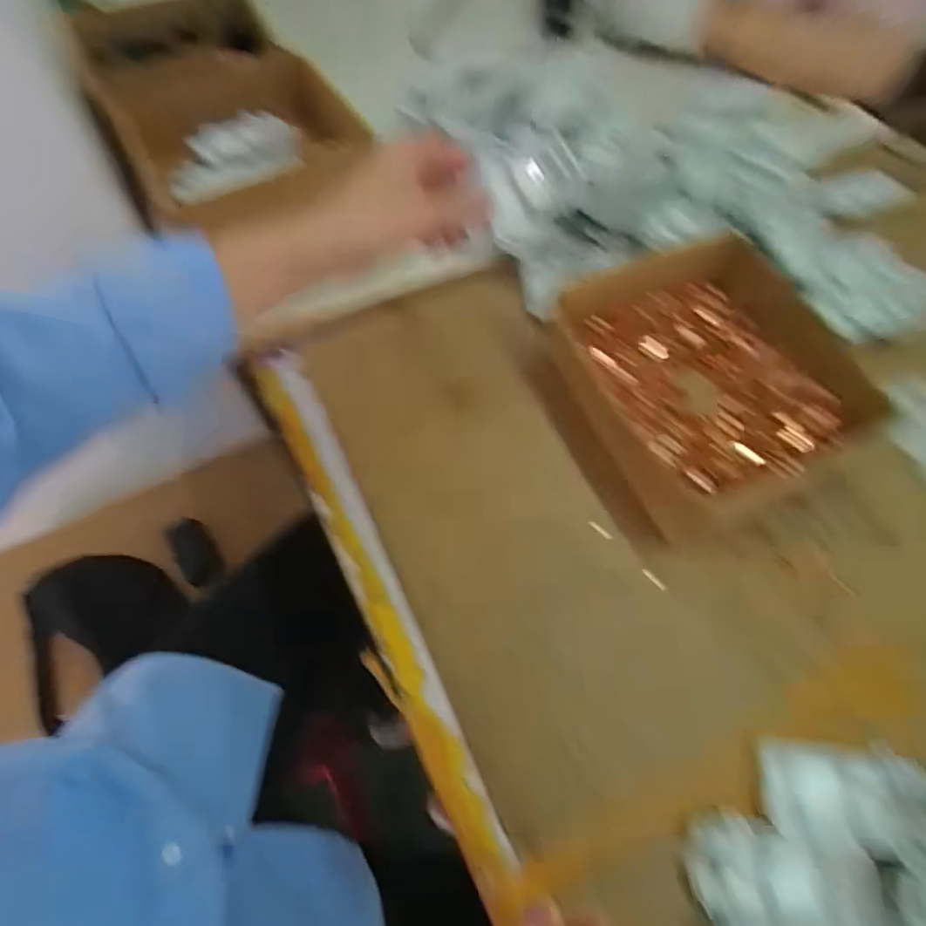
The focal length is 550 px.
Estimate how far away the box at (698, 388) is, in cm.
44.2
